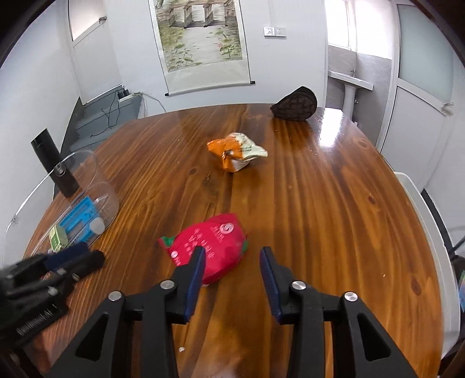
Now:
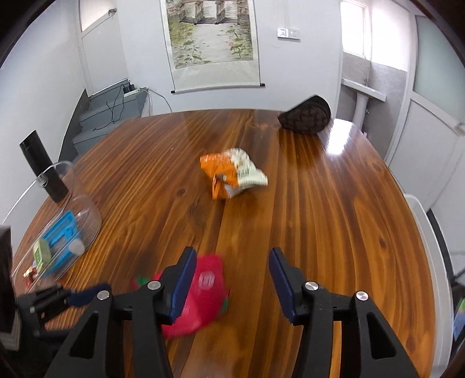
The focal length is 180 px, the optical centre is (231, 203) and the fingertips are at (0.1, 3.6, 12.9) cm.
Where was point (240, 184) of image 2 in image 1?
[244, 158]
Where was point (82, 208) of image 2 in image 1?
[99, 193]
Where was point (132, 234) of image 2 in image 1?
[152, 208]
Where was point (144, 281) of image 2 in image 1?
[169, 240]
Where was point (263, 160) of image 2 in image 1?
[261, 142]
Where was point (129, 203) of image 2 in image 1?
[146, 184]
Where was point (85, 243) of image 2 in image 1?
[105, 223]
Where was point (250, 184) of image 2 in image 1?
[253, 156]
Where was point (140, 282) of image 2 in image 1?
[166, 241]
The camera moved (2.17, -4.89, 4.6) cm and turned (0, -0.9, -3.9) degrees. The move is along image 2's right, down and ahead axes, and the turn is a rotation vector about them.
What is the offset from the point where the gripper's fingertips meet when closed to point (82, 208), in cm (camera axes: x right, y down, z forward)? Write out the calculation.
Same point in image 1: (99, 193)
Lens distortion: too large to triangulate
Estimated depth: about 21.2 cm
Right of the camera: about -24.0 cm
Down from the camera: about 0.7 cm
From the fingertips = (right, down, depth) - fingertips = (-24.0, 0.7, 21.2) - (0.1, 3.6, 12.9) = (-24.1, -2.9, 8.3) cm
Between the fingers? no
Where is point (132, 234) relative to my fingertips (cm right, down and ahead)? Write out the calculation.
Same point in image 1: (152, 208)
Lens distortion: too large to triangulate
Estimated depth: about 24.6 cm
Right of the camera: about -15.5 cm
Down from the camera: about 4.8 cm
From the fingertips = (right, down, depth) - fingertips = (-15.5, 4.8, 24.6) - (0.1, 3.6, 12.9) = (-15.6, 1.2, 11.7) cm
Between the fingers? no
